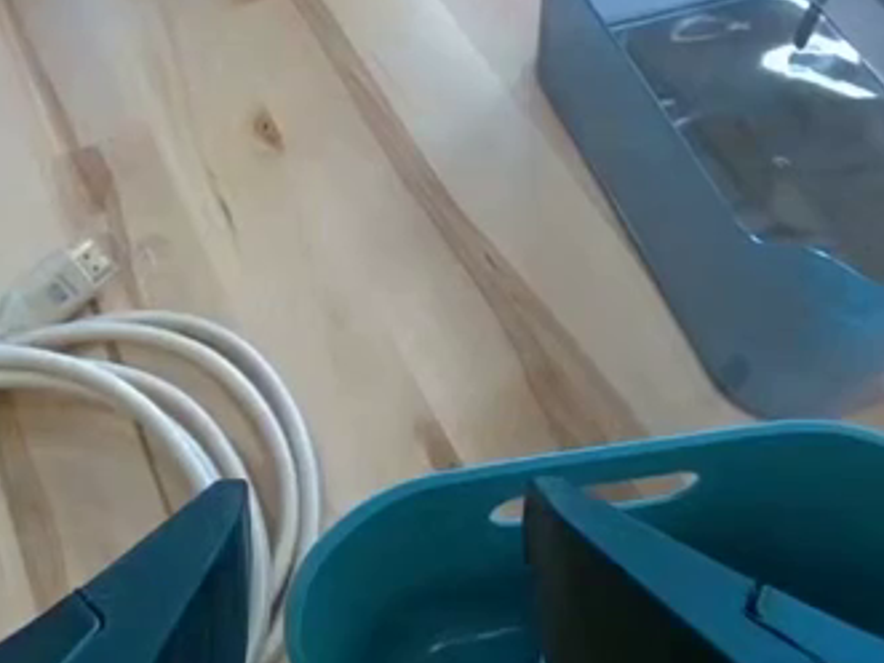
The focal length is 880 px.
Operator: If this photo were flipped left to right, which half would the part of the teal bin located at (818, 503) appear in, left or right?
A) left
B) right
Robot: A
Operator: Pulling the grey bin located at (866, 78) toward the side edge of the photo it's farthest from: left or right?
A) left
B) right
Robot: A
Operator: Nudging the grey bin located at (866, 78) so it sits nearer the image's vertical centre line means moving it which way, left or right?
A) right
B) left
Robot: B
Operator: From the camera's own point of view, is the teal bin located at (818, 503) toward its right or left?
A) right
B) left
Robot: A
